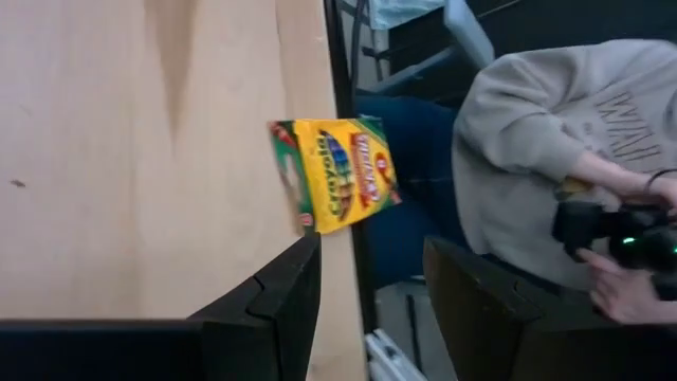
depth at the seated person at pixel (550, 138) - 0.518 m
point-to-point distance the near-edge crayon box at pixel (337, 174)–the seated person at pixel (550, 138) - 0.445 m
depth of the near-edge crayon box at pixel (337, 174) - 0.220 m
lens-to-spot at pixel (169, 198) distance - 0.146 m
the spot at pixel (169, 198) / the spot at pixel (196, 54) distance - 0.072 m
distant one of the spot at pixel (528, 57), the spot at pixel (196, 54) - The spot at pixel (528, 57)
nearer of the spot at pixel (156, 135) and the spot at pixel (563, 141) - The spot at pixel (156, 135)
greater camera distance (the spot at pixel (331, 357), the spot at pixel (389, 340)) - The spot at pixel (389, 340)
